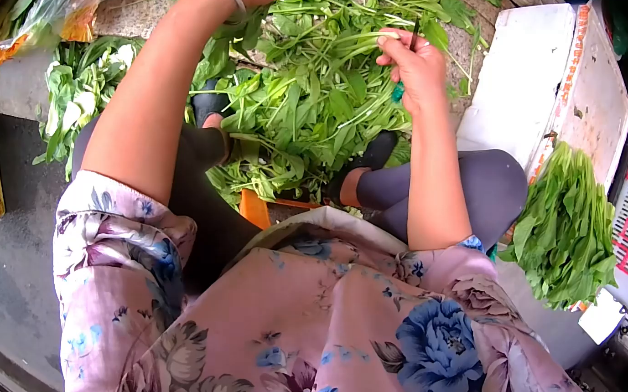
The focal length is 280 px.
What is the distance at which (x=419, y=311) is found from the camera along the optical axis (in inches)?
7.78

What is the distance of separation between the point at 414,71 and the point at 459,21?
0.413m

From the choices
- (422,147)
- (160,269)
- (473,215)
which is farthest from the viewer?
(473,215)

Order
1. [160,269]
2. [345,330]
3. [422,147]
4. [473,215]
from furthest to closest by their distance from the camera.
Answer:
1. [473,215]
2. [422,147]
3. [160,269]
4. [345,330]

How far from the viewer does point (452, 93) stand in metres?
0.544

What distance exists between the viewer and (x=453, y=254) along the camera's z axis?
28.2 cm

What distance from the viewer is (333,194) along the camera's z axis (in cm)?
70.4

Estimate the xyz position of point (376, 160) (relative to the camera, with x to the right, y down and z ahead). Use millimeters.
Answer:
(146, -84, 654)

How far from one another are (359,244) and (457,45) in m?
0.518

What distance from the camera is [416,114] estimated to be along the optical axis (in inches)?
12.28

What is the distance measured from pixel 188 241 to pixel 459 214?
0.304m

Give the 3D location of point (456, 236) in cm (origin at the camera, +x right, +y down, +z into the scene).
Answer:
(16.8, 4.7, 29.9)

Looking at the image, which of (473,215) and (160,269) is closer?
(160,269)

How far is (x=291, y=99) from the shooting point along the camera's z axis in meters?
0.513

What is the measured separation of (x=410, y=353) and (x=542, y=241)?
0.314m

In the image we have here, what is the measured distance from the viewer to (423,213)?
321 millimetres

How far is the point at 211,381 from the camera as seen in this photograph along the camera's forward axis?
130mm

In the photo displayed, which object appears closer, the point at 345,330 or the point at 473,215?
the point at 345,330

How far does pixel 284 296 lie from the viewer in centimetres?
23.1

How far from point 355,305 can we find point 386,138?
52.1 centimetres

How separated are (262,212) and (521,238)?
0.518 metres

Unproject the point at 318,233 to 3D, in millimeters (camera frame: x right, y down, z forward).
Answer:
(6, 57, 423)
